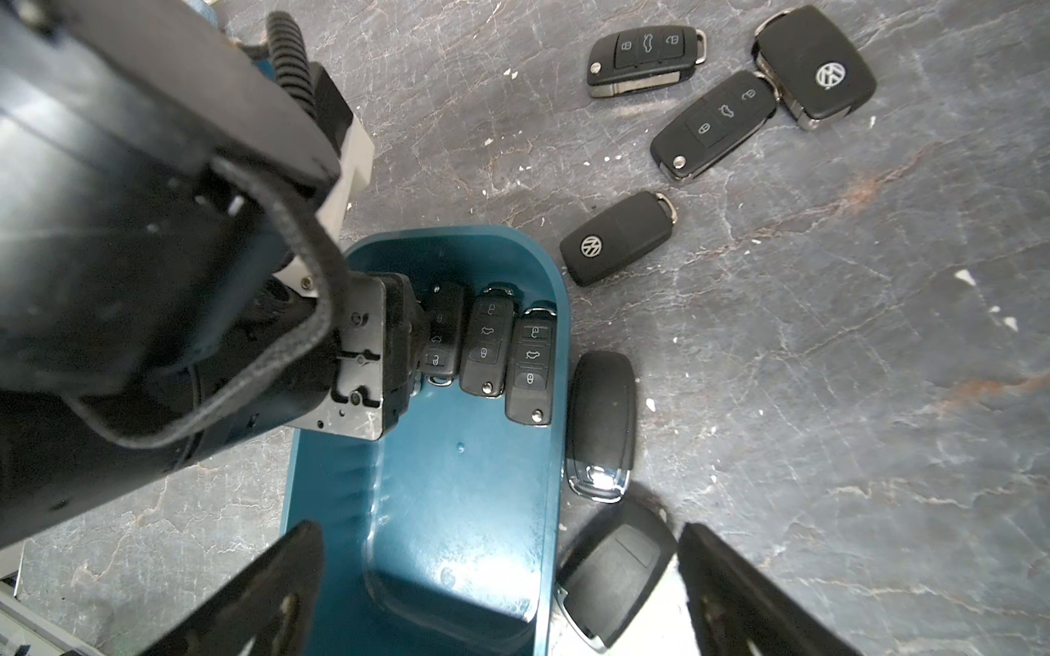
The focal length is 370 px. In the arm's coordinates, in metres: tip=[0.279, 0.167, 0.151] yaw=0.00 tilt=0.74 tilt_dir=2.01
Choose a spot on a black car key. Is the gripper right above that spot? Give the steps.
Black car key: pixel (629, 228)
Going straight down, the gripper lands at: (588, 467)
Offset right in the picture: about 0.030 m
Offset up in the picture: about 0.129 m
Picture right, in the arm's axes = (cos(yaw), sin(yaw)) = (cos(0.00), sin(0.00)) = (1.000, 0.000)
Picture up, in the arm's axes = (-sin(yaw), cos(yaw)) = (0.000, 1.000)
Move = offset right * picture right + offset up * picture up = 0.030 * (1.000, 0.000) + 0.129 * (0.000, 1.000) = (0.030, 0.129) m
Goal = tip + move = (0.279, 0.167) + (0.030, 0.129) = (0.309, 0.296) m
Length of the move = sqrt(0.030^2 + 0.129^2) = 0.132 m
Lined up (within 0.02 m)? 0.132 >= 0.02, so no
